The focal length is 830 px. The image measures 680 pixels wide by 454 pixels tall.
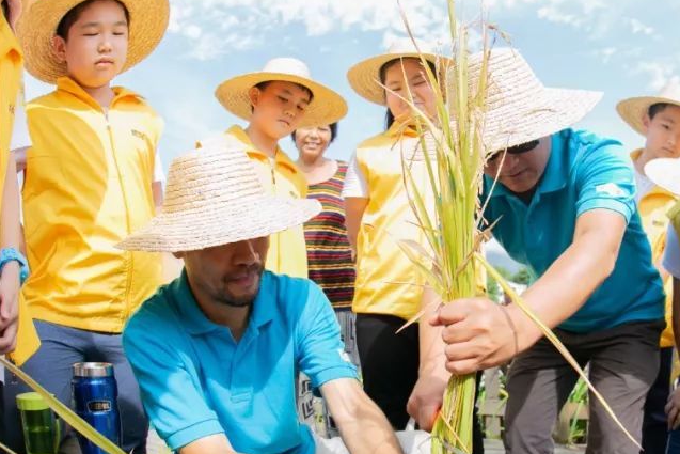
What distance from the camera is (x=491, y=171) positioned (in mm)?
2093

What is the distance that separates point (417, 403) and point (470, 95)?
2.21ft

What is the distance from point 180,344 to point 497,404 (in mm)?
4372

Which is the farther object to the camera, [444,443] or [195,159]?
[195,159]

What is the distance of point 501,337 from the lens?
138cm

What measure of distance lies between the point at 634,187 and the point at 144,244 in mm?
1196

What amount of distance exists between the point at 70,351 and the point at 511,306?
1.27m

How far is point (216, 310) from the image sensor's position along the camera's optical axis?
2.05 metres

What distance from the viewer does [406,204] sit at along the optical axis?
312 centimetres

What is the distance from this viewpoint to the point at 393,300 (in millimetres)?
3099

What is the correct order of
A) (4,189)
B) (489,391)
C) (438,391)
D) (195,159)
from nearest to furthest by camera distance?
(4,189)
(438,391)
(195,159)
(489,391)

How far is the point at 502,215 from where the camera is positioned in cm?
217

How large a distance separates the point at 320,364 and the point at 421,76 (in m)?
1.23

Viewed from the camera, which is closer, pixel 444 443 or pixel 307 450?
pixel 444 443

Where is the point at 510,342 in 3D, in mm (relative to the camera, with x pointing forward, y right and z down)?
(1400, 294, 198)

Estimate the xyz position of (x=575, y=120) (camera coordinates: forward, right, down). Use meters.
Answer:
(1.73, 0.50, -0.23)

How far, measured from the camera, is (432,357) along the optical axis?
188 cm

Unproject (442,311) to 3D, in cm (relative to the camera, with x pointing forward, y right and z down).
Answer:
(137, 17, 14)

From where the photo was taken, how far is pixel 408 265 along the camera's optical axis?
3.04 m

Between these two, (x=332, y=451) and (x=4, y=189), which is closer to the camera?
(x=4, y=189)

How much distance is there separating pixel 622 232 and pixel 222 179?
0.94 metres

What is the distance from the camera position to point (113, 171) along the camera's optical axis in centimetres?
235

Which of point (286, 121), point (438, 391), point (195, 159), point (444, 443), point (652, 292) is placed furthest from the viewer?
point (286, 121)
